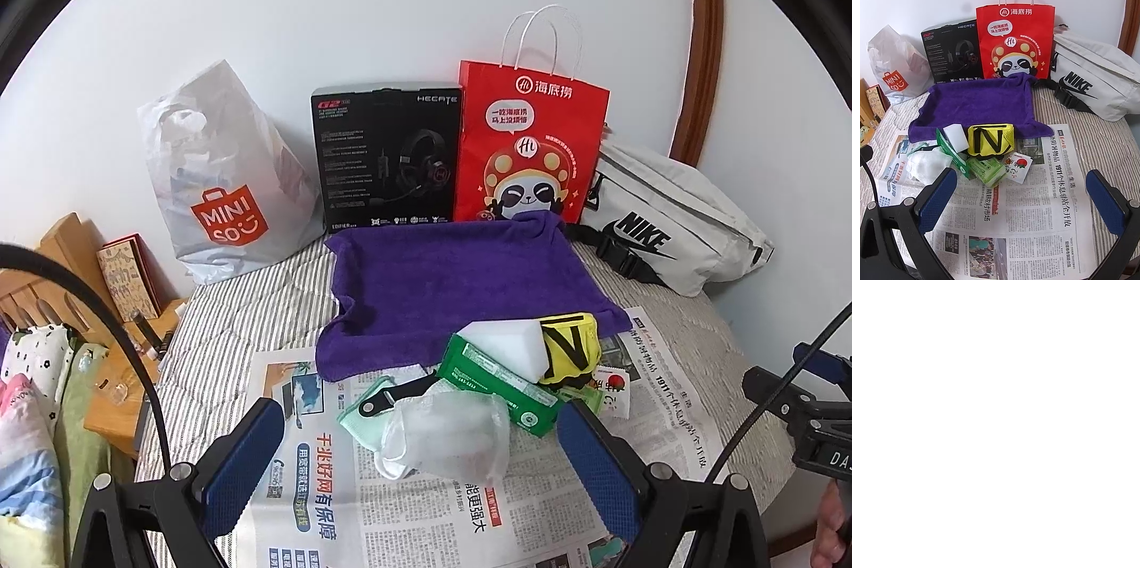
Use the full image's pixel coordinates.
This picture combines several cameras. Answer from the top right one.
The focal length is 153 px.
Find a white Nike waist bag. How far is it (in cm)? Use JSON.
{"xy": [1105, 81], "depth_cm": 34.9}
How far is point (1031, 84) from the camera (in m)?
0.490
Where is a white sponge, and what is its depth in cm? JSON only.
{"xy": [954, 134], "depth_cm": 28.1}
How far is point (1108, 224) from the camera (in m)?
0.065
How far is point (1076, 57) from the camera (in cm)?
39.8
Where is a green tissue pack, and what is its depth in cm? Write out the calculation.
Pixel: (987, 169)
Edges: (976, 158), (1000, 179)
Size in pixels = √((1000 - 976)² + (179 - 158)²) = 32 px
Actual size ≈ 6.6 cm
Distance = focal length × actual size / size in pixels = 153 × 6.6 / 32 = 31.6 cm
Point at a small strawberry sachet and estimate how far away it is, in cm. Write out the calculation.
Pixel: (1018, 167)
Edges: (1002, 160), (1028, 171)
Size in pixels = √((1028 - 1002)² + (171 - 160)²) = 28 px
Actual size ≈ 6.1 cm
Distance = focal length × actual size / size in pixels = 153 × 6.1 / 28 = 33.3 cm
